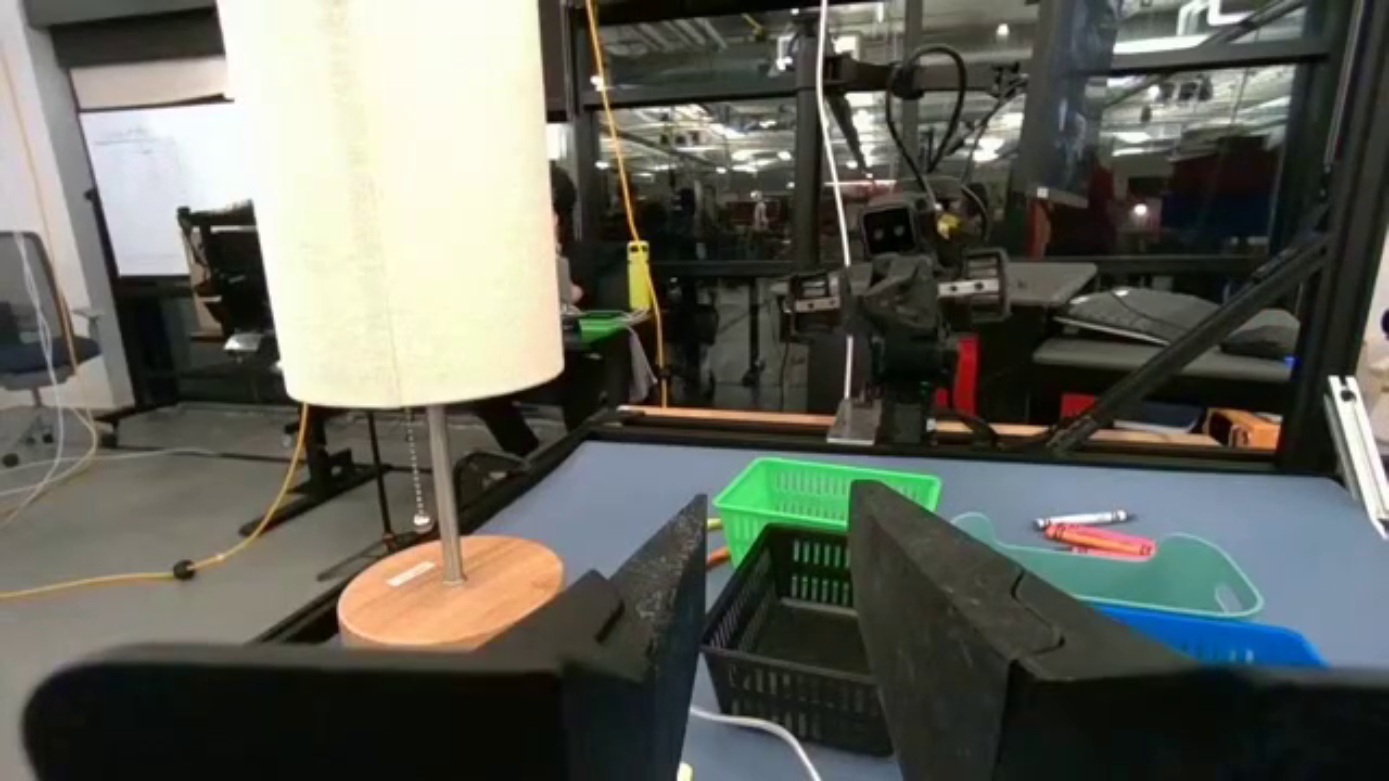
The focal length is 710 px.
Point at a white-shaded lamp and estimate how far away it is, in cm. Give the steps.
Position in the image: (402, 198)
Endpoints: (276, 328), (556, 308)
Apparent size = √((556 - 276)² + (328 - 308)²) = 281 px
True size ≈ 14.3 cm
Distance from the camera = focal length · true size / apparent size = 710 · 14.3 / 281 = 36.1 cm
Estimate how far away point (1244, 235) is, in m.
3.228
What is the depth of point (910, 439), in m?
0.749
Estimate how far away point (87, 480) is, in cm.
308.7
